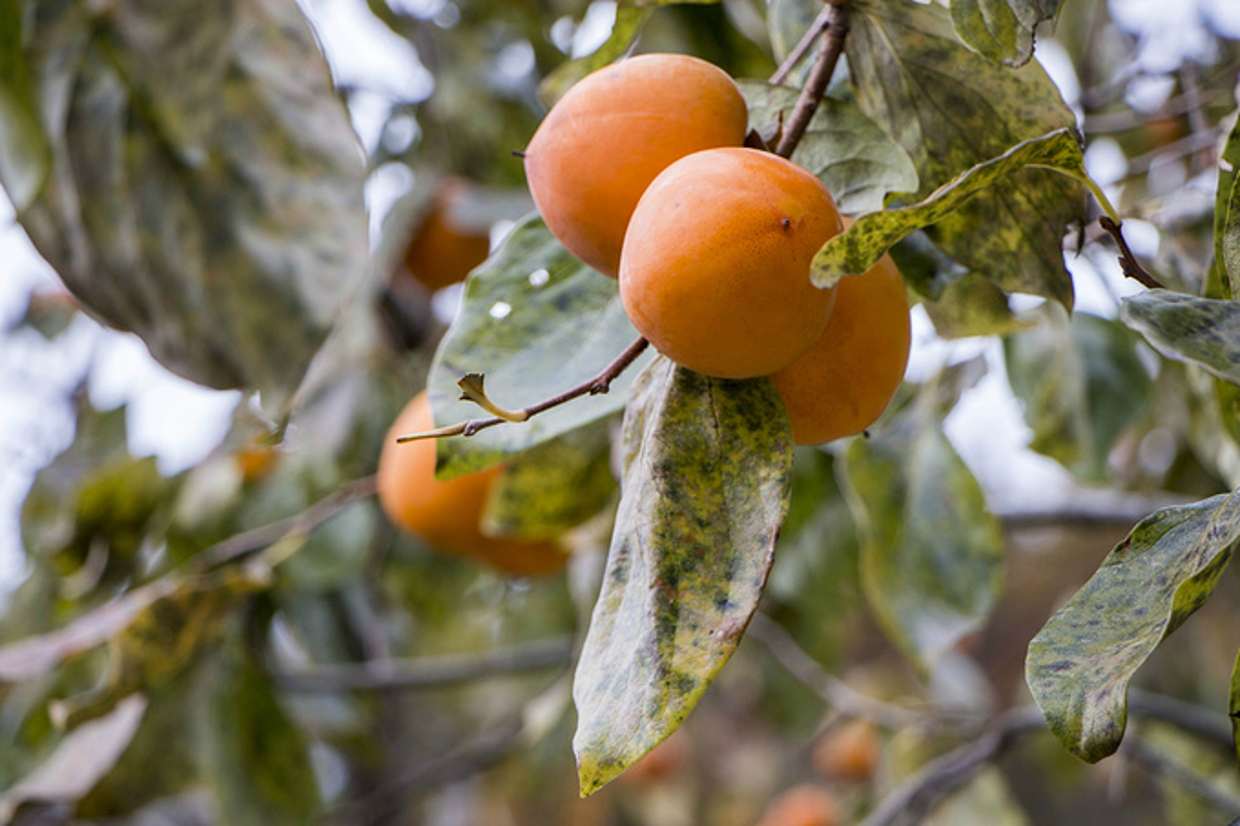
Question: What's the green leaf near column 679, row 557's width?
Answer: approx. 1.7 in

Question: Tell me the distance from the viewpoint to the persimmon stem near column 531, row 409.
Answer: approx. 18.7 in

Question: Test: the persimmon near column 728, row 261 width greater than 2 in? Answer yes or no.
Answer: yes

